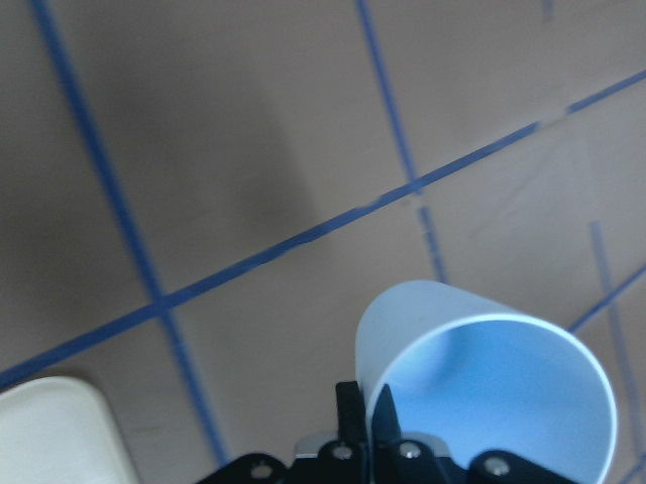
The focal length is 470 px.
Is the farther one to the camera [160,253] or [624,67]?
[624,67]

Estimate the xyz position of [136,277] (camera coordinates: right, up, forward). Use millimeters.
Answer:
(-129, -23, 320)

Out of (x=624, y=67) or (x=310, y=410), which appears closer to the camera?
(x=310, y=410)

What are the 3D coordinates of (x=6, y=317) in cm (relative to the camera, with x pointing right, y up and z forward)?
(-19.5, -4.5, 28.4)

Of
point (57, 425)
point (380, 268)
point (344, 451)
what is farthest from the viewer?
point (380, 268)

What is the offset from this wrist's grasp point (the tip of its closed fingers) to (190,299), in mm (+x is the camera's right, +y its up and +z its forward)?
(-110, 17, 177)

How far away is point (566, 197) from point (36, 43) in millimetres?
529

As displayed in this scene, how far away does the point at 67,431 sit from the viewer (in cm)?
29.6

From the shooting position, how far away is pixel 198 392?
341 mm

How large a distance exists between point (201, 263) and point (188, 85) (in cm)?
12.9

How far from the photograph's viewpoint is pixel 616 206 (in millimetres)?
590

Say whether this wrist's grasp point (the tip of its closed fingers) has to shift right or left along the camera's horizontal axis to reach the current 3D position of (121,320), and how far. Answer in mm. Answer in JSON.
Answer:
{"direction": "left", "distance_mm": 150}

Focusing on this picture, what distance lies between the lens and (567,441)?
15.5cm

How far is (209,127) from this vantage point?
34.4cm

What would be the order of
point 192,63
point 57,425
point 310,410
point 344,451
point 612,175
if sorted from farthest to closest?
point 612,175
point 310,410
point 192,63
point 57,425
point 344,451

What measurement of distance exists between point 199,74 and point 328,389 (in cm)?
26.9

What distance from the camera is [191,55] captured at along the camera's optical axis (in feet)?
1.106

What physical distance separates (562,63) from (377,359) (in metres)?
0.524

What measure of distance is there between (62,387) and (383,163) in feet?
0.978

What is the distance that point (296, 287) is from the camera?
378mm

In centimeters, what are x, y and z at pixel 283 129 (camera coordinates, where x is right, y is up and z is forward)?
(-3.4, 9.1, 37.1)

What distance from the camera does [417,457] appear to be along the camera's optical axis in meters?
0.110

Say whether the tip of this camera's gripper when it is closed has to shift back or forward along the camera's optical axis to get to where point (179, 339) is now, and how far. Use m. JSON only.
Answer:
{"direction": "forward", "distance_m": 0.174}

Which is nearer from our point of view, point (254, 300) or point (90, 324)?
point (90, 324)

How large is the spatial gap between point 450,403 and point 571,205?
0.433m

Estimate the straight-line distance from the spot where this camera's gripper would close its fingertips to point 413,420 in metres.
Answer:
0.045

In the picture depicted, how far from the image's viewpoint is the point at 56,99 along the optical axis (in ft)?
0.974
